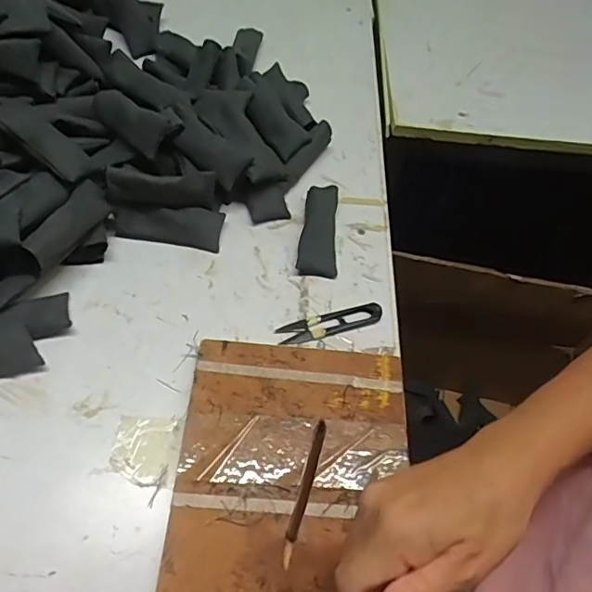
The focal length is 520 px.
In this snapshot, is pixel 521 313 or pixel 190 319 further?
pixel 521 313

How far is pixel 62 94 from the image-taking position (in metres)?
0.567

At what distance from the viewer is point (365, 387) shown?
0.444m

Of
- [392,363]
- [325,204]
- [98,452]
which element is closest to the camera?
[98,452]

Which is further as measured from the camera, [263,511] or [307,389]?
[307,389]

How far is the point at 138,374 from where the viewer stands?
0.443m

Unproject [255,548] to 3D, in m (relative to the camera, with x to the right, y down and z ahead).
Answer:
(-0.028, 0.178, 0.366)

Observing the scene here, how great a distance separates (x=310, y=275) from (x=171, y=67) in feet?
1.096

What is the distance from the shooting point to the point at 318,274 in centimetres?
51.5

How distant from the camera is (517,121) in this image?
812 mm

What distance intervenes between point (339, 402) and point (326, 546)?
0.363ft

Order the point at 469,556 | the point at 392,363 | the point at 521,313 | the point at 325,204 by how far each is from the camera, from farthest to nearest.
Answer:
the point at 521,313 → the point at 325,204 → the point at 392,363 → the point at 469,556

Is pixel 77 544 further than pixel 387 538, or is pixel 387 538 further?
pixel 77 544

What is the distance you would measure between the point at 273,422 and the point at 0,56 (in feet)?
1.491

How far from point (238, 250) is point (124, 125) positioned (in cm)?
16.4

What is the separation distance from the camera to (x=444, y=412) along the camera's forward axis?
1.227m

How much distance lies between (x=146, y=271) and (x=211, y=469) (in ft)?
0.677

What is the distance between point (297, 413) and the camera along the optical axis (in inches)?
16.76

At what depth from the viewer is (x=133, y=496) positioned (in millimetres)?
388

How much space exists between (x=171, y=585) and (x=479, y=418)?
104.4 cm

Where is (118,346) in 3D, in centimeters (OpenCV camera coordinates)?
(-15.6, 4.4, 45.6)

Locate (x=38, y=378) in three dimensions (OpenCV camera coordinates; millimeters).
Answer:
(-214, 68, 432)

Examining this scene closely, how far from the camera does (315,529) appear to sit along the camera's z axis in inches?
14.87
